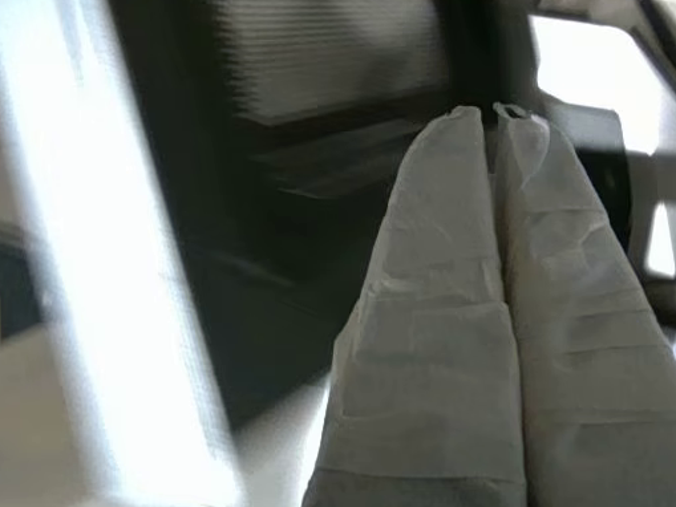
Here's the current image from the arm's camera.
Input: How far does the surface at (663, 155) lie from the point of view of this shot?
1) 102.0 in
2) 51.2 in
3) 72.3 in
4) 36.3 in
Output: 4
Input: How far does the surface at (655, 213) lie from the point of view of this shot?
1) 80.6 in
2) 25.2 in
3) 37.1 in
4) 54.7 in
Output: 3
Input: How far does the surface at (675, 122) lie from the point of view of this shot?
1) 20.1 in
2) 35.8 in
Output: 2
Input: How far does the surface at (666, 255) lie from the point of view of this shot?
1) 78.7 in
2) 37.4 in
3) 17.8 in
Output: 2
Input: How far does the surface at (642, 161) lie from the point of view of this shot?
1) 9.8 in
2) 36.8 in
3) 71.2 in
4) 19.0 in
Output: 2
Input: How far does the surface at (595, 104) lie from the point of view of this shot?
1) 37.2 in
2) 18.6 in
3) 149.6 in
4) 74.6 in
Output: 1
